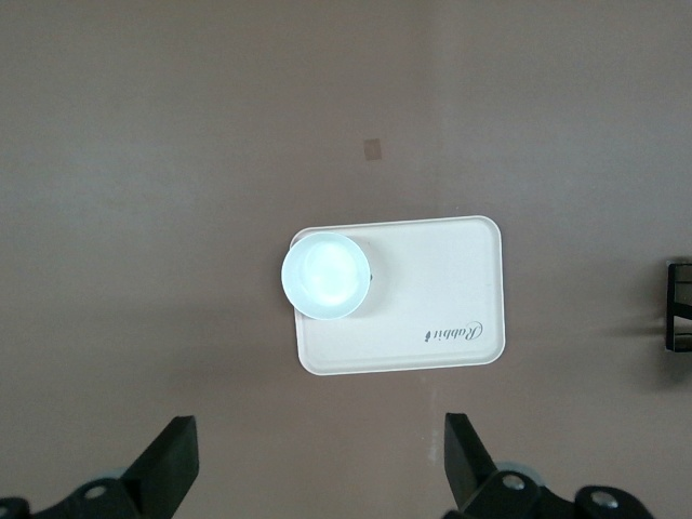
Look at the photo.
**Question:** Are the gripper fingertips closer than 34 cm to the white bowl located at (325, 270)?
**Answer:** no

